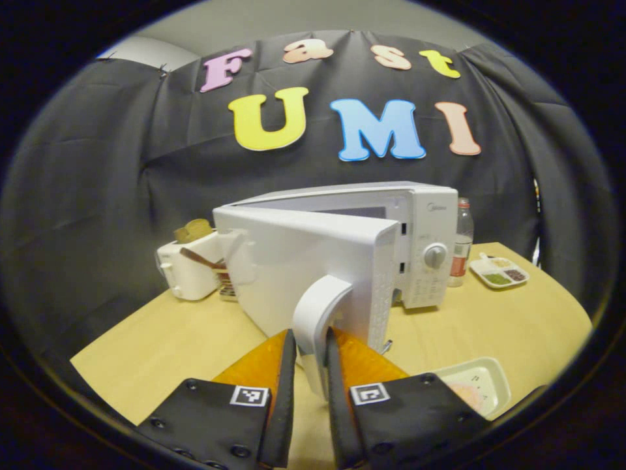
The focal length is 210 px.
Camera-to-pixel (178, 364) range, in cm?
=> 25.1 centimetres.
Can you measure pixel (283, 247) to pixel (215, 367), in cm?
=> 29.8 centimetres.
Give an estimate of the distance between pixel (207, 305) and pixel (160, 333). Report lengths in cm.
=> 16.8 centimetres.
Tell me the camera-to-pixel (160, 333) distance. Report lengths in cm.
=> 33.4 centimetres.
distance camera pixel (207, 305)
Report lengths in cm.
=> 48.0 centimetres.
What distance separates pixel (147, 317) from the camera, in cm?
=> 38.9 centimetres.
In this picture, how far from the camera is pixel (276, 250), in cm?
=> 19.1 centimetres.
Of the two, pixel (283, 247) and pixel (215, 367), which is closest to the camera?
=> Pixel (283, 247).
